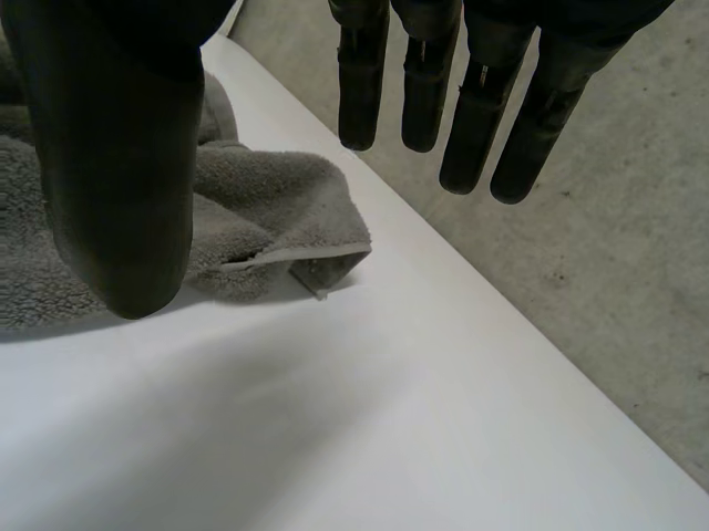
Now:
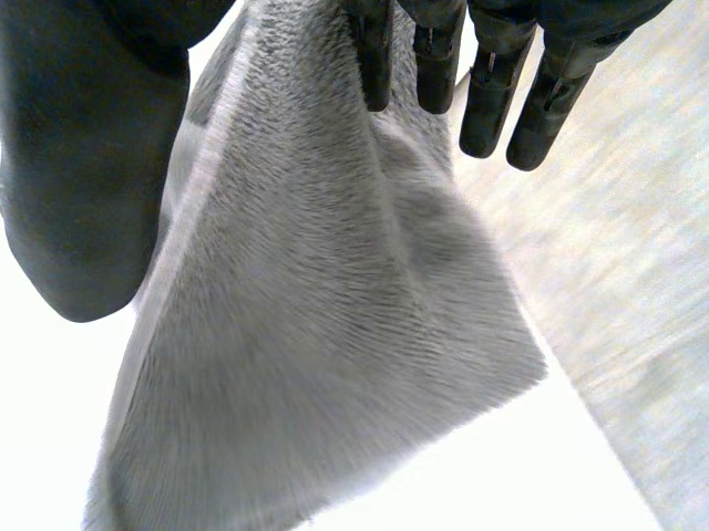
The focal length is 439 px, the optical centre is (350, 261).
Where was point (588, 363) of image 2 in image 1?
[428, 192]
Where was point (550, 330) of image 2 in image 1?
[393, 176]
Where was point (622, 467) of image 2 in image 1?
[468, 262]
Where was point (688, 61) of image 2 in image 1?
out of view
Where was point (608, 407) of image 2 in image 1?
[450, 221]
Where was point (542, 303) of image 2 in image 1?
[382, 156]
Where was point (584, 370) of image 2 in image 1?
[426, 198]
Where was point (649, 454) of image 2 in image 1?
[484, 243]
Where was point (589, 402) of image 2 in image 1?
[436, 222]
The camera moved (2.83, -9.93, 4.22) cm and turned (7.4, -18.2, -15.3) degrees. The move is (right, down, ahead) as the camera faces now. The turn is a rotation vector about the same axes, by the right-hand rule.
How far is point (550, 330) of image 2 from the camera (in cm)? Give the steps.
In image 1: (393, 176)
Lens distortion: small
With the camera's turn undone = (393, 176) rotated by (-7.4, 18.2, 15.3) degrees = (556, 263)
Shift in y = 263 - 330 = -67 px
Pixels from centre = 263 - 261 = 2 px
Depth = (focal length * move down - pixels from centre * move ahead) / shift = (439 * (-9.93) - 2 * 4.22) / (-67) = (-4359.27 - 8.44) / (-67) = -4367.71 / (-67) = 65.2 cm
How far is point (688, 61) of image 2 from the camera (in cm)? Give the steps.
In image 1: out of view, so can't triangulate
Depth by eye: about 55.6 cm
